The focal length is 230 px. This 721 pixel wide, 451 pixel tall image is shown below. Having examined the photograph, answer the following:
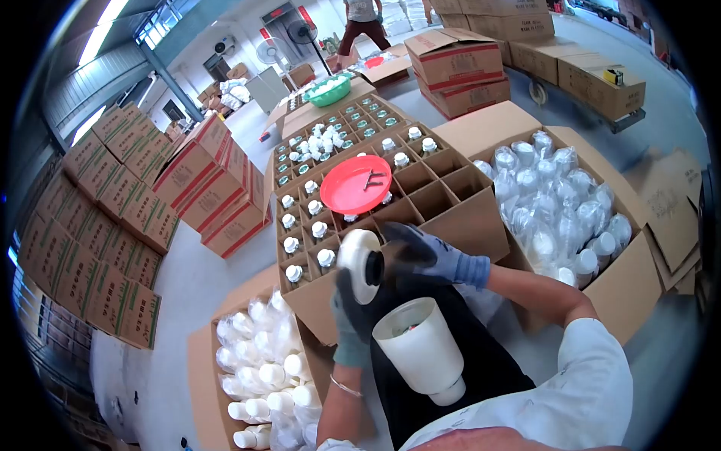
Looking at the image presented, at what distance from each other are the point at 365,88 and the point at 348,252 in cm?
138.7

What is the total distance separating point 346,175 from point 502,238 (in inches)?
21.37

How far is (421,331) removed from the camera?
33.2 centimetres

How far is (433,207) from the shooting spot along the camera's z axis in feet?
2.239

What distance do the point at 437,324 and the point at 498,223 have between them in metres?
0.397

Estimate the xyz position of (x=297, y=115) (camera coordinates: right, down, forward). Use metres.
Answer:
(-0.468, -0.822, 1.553)

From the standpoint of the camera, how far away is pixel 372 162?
2.560ft

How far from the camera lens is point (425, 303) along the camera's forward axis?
0.448 metres

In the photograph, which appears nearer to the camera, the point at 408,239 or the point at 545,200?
the point at 408,239

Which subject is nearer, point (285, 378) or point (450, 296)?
point (450, 296)

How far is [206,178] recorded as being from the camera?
1315 mm

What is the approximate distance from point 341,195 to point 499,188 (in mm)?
560

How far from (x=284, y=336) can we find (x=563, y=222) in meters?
1.039

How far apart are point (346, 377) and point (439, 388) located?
0.182 meters

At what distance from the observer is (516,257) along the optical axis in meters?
0.610

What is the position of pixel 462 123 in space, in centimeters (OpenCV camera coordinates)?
(57.3, -57.0, 112.5)

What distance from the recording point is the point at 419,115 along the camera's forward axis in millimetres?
2011

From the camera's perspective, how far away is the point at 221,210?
146.5 centimetres

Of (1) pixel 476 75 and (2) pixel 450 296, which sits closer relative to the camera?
(2) pixel 450 296

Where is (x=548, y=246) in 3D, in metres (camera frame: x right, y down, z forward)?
(0.568, 0.065, 0.532)

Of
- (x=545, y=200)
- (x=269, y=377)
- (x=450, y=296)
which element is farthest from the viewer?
(x=269, y=377)

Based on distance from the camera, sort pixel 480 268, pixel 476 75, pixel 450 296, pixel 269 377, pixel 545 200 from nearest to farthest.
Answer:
1. pixel 480 268
2. pixel 450 296
3. pixel 545 200
4. pixel 269 377
5. pixel 476 75

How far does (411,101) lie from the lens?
201.8cm
